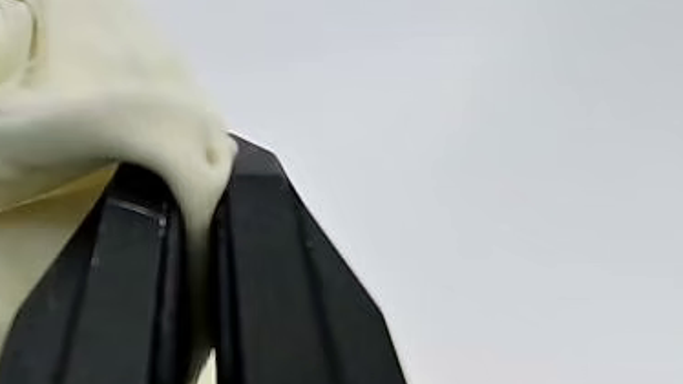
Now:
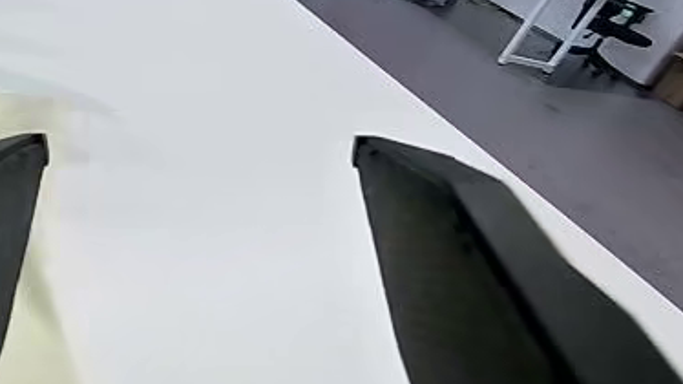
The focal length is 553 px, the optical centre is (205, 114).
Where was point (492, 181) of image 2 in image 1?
on the gripper
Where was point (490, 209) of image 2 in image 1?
on the gripper
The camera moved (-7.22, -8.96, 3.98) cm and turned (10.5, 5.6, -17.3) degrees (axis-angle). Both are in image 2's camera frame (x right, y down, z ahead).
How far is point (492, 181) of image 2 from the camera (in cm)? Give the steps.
In image 1: it moves with the camera, so can't triangulate
Depth ≈ 7.1 cm
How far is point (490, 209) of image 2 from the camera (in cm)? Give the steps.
In image 1: it moves with the camera, so can't triangulate
Depth ≈ 6.6 cm
